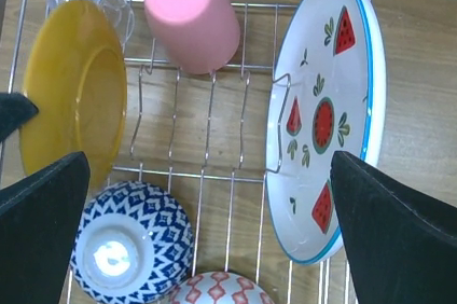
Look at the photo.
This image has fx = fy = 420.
> If the image were rotated by two quarter turns, would the yellow plate @ (x=74, y=82) sit on the right or left?
right
> To centre the yellow plate @ (x=74, y=82), which direction would be productive to pan, left or right?
left
> Hit the big white plate @ (x=328, y=69) sideways toward the nearest side edge of the frame. Which way is that, right or left?
right
